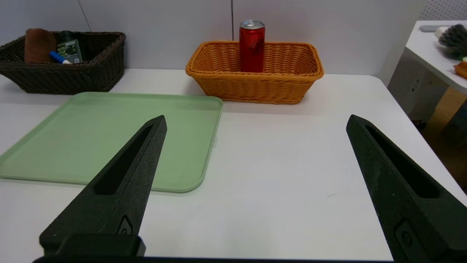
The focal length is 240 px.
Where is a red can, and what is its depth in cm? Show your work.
Position in the image: (252, 46)
Endpoints: (239, 45), (264, 46)
Size in pixels = √((264 − 239)² + (46 − 45)²) = 25 px
Actual size ≈ 5.4 cm
Distance from the camera = focal length × actual size ÷ size in pixels = 240 × 5.4 ÷ 25 = 51.8 cm
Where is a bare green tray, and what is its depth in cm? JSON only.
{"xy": [91, 135], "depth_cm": 48.0}
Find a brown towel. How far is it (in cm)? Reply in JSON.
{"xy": [38, 45], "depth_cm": 56.6}
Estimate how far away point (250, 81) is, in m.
0.501
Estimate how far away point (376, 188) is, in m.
0.091
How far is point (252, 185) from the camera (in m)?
0.381
